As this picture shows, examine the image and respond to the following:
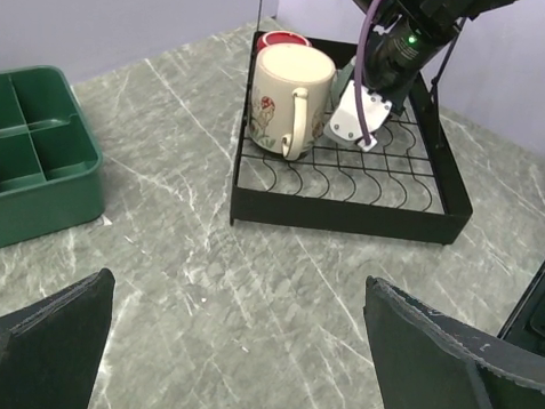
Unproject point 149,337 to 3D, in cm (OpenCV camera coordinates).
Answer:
(-12.4, 13.3, 43.6)

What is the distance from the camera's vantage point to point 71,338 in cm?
11.3

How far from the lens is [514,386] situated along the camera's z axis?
0.063 metres

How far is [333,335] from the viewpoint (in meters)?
0.466

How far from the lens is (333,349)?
455mm

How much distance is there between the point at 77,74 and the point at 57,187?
1.117ft

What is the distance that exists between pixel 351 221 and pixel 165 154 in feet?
0.923

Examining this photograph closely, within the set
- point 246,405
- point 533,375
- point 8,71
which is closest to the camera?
point 533,375

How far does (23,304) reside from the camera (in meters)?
0.442

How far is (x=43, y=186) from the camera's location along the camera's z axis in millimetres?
452

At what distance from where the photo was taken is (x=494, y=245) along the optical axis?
1.945 ft

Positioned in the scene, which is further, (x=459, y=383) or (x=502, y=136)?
(x=502, y=136)

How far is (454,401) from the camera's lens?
0.265 ft

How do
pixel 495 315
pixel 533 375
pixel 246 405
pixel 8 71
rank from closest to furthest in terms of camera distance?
pixel 533 375 < pixel 246 405 < pixel 495 315 < pixel 8 71

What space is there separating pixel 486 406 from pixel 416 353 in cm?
3.1

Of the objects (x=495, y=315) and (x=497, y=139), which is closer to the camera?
(x=495, y=315)

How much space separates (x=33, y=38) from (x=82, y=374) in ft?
2.180

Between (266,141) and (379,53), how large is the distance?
183mm

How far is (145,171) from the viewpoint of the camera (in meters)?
0.603

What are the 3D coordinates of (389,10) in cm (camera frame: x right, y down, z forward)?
(12.0, -20.0, 47.8)

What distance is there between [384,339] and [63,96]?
1.961 ft

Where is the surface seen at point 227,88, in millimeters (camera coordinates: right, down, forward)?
(-77, -197, 773)

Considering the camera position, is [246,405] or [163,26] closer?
[246,405]
